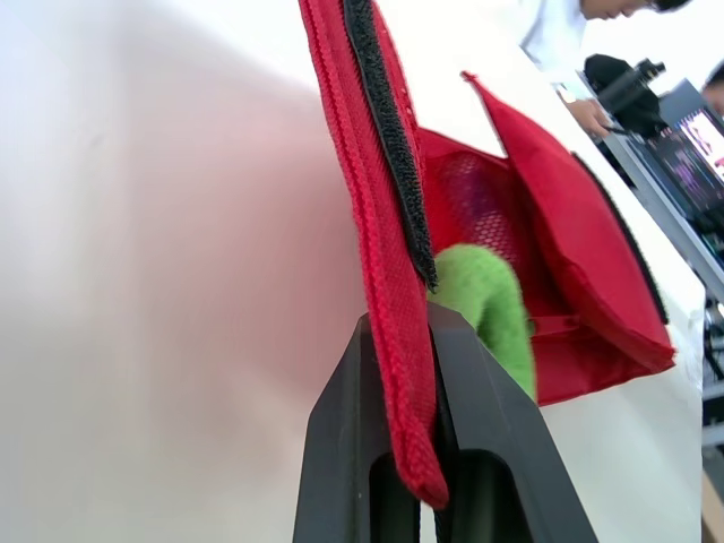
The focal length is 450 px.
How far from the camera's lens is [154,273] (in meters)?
0.141

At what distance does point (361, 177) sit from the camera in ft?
0.227

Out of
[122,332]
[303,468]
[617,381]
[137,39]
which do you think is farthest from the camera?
[617,381]

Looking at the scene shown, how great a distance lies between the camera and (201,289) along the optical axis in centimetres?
14.9

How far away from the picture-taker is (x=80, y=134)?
14.9 centimetres

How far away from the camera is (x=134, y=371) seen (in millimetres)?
123

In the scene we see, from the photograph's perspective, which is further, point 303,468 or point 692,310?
point 692,310

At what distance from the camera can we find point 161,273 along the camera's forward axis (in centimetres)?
14.3

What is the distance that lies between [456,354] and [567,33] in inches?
46.88

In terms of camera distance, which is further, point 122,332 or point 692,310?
point 692,310

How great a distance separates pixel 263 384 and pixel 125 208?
74mm

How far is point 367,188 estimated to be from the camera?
6.9cm

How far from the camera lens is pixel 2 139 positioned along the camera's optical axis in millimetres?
132

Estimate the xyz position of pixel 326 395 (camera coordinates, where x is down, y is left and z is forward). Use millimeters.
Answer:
(19, 6, 68)

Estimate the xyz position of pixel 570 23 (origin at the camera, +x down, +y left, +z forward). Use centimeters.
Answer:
(-57.5, -47.4, 100.8)

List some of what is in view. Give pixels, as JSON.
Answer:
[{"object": "green ring", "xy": [488, 300]}]

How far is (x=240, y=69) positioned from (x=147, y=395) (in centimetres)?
17.2

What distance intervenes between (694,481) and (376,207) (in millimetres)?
378
